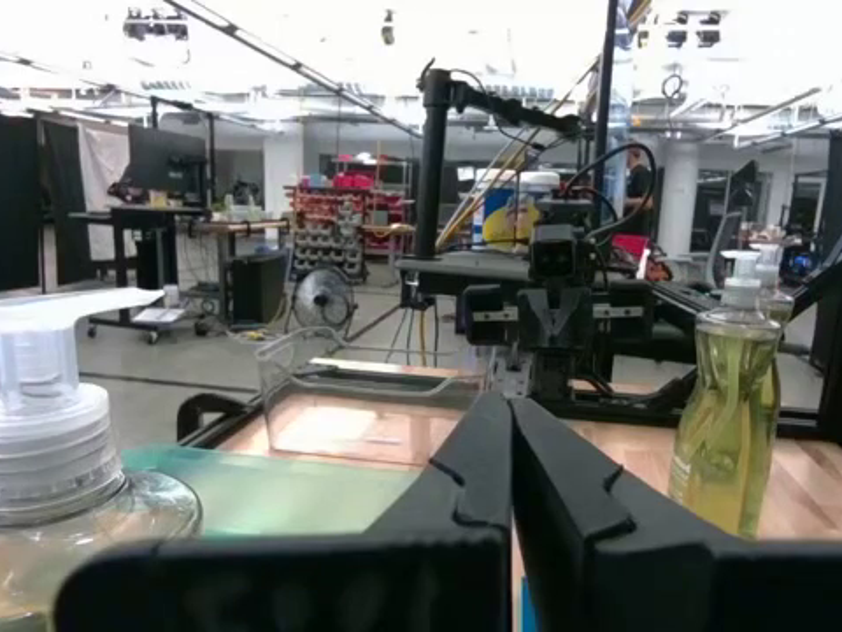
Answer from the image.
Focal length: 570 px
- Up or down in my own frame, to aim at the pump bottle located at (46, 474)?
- Down, toward the pump bottle located at (46, 474).
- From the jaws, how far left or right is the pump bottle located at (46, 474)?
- Something like 104 mm left.
